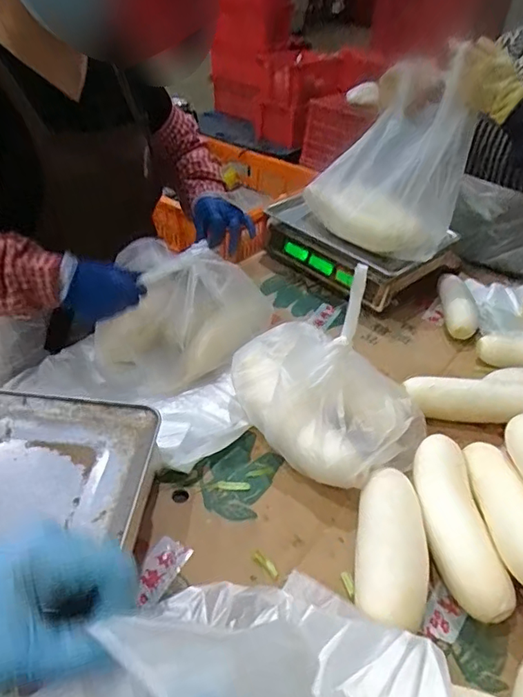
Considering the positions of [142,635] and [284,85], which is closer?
[142,635]

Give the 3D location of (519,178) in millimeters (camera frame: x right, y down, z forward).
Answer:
(477, -314, 949)

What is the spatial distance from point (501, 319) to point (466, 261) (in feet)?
0.53

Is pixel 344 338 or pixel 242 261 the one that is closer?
pixel 344 338

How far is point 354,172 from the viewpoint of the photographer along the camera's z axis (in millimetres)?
925

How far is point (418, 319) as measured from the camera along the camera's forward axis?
0.95 m

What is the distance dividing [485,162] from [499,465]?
0.62 m

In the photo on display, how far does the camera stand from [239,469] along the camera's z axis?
0.68 meters

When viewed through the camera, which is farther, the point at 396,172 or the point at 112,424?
the point at 396,172

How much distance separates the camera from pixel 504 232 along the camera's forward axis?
1.01 metres

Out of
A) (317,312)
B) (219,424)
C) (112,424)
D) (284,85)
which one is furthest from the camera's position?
(284,85)

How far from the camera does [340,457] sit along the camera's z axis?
0.61m

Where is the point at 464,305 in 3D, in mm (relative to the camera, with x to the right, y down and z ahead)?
(348, -74, 881)

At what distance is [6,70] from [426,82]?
637 millimetres

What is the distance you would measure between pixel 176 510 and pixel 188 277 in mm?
331

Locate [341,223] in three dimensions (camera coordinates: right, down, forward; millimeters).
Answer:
(145, -227, 938)

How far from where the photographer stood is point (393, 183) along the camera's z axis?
86.3cm

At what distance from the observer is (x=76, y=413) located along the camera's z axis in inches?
22.90

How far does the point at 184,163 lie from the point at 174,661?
2.461 ft

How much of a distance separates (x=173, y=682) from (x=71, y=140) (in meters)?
0.66

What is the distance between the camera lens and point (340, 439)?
0.63 metres

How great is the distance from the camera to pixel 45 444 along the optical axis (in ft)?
1.80

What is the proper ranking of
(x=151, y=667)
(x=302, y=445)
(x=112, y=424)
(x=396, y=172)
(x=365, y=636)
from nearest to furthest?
(x=151, y=667) < (x=365, y=636) < (x=112, y=424) < (x=302, y=445) < (x=396, y=172)
